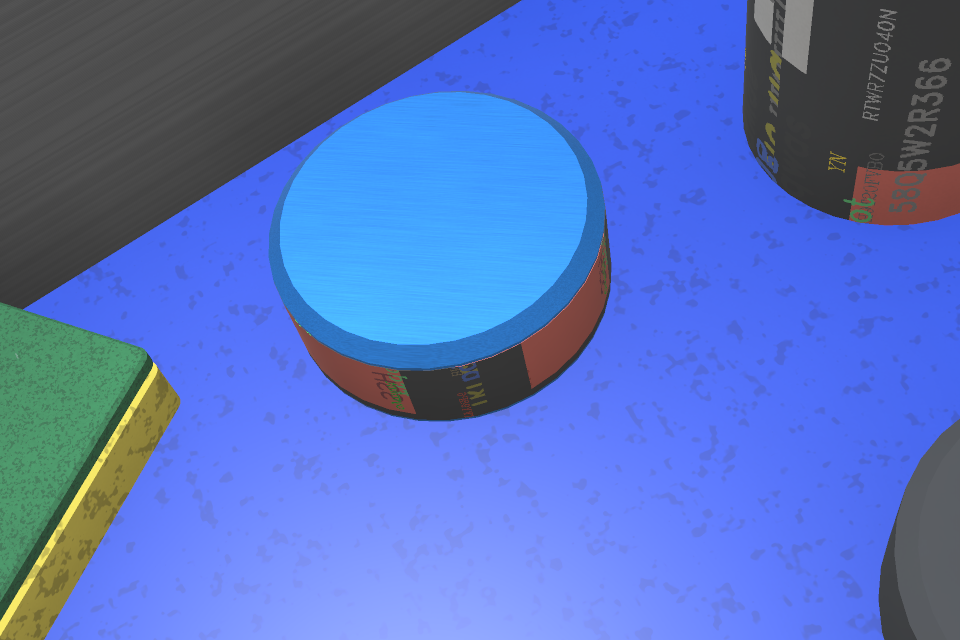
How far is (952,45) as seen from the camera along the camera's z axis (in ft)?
0.88

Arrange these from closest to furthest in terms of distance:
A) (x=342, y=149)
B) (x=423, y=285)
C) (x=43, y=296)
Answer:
1. (x=423, y=285)
2. (x=342, y=149)
3. (x=43, y=296)

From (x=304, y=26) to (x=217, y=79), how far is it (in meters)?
0.03

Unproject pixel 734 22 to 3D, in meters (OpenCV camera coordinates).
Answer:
(0.076, -0.089, 0.376)

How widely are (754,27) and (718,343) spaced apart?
0.08 m

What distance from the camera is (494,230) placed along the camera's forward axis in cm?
30.5

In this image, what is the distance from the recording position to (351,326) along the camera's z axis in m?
0.30

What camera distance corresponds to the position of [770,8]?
29.1 centimetres

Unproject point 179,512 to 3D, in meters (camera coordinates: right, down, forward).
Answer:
(-0.075, 0.048, 0.317)

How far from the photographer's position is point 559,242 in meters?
0.30

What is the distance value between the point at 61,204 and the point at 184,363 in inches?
2.14

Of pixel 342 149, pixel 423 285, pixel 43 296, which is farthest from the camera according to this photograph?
pixel 43 296

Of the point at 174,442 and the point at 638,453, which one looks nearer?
the point at 638,453

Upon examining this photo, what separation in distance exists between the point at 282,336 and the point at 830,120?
15.2cm

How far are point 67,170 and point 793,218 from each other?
0.19 metres

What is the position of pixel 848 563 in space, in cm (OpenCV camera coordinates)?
(8.3, 5.5, 28.5)

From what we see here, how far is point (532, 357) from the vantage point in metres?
0.30

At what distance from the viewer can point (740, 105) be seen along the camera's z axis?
1.180 ft

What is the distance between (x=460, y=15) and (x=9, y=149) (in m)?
0.14

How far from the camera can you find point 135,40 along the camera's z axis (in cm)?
31.9

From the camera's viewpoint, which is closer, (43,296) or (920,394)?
(920,394)

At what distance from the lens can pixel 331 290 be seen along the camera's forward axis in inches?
11.94
